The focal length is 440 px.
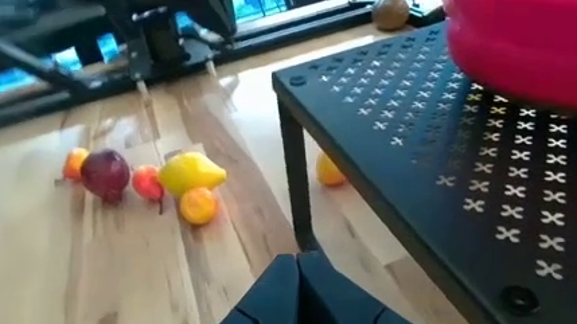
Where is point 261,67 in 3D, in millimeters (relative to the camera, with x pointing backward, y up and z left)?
(-650, 137, 41)

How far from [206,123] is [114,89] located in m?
0.211

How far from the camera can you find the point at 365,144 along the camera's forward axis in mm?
191

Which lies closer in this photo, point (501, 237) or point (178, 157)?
point (501, 237)

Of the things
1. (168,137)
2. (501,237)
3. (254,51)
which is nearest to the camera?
(501,237)

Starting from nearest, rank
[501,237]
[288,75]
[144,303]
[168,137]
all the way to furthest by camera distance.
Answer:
[501,237]
[288,75]
[144,303]
[168,137]

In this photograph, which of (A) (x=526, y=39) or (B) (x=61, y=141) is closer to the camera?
(A) (x=526, y=39)

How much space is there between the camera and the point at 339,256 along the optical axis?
1.056 feet

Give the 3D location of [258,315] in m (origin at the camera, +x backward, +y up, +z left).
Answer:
(-0.070, -0.025, 0.005)

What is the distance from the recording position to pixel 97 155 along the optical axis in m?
0.409

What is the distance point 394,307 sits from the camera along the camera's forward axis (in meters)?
0.278

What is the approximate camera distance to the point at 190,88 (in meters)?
0.630

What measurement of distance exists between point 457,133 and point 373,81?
0.067m

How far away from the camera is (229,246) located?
0.346 meters

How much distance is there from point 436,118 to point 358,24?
0.576 metres

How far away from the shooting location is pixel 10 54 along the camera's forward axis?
59.8cm

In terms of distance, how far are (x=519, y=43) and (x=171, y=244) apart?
0.287 m

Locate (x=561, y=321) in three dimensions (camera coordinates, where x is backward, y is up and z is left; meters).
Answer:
(-0.111, -0.040, -0.068)

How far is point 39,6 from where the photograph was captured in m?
0.935

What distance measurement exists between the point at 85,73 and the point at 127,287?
0.496 metres

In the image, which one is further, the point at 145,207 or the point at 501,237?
the point at 145,207

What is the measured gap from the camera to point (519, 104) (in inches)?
7.90

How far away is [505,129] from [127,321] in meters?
0.263
